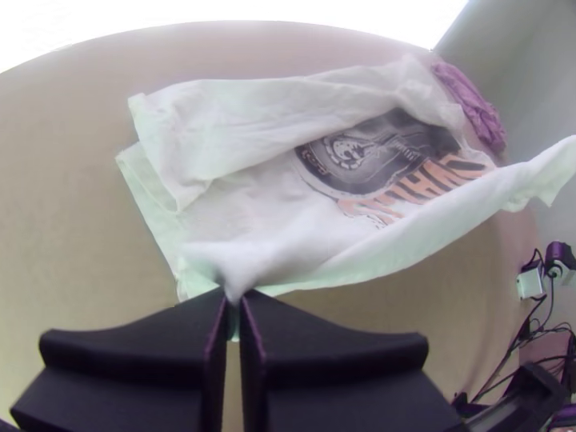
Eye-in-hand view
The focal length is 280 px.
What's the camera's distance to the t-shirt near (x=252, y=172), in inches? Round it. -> ~11 inches
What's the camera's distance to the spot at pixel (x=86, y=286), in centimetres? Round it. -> ~20 centimetres
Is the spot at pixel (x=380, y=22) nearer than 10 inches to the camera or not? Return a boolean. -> false
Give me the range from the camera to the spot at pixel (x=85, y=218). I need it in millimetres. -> ~217 millimetres
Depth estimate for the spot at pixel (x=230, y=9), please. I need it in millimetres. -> ~561 millimetres
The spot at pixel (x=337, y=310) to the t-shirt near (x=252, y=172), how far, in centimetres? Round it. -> ~17 centimetres
